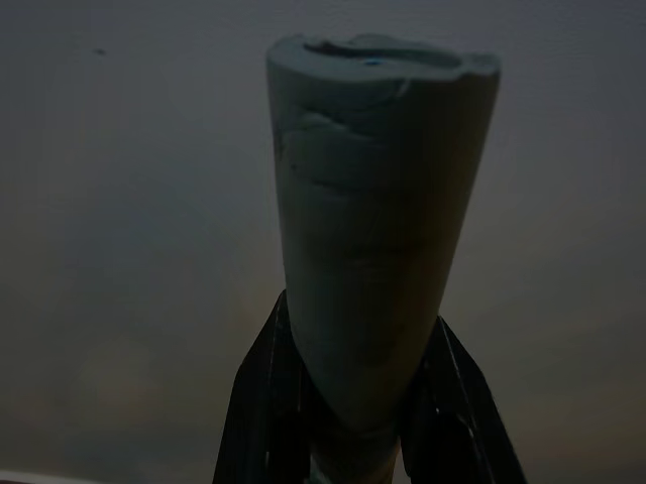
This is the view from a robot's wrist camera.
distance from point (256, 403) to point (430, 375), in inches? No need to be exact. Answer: 1 in
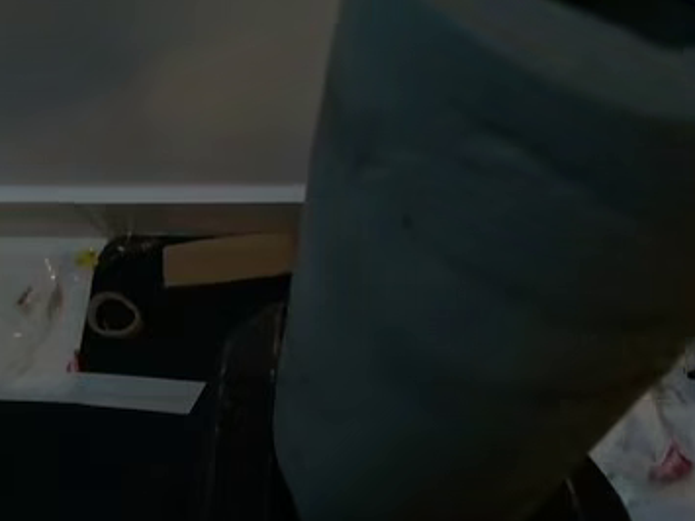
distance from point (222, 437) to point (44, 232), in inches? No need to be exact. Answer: 26 in
